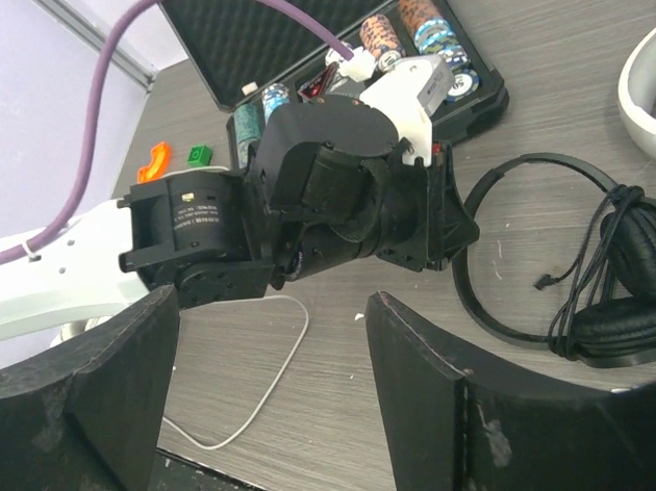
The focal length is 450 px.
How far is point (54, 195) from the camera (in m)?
0.895
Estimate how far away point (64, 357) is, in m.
0.089
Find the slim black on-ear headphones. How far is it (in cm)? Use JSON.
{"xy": [630, 330], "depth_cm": 29.5}
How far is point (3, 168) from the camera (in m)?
0.821
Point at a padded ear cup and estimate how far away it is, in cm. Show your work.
Pixel: (639, 259)
Endpoints: (623, 217), (654, 298)
Size in pixels = √((654 - 623)² + (298 - 217)²) = 87 px
Actual size ≈ 6.0 cm
Depth = focal length × actual size / size in pixels = 450 × 6.0 / 87 = 31.0 cm
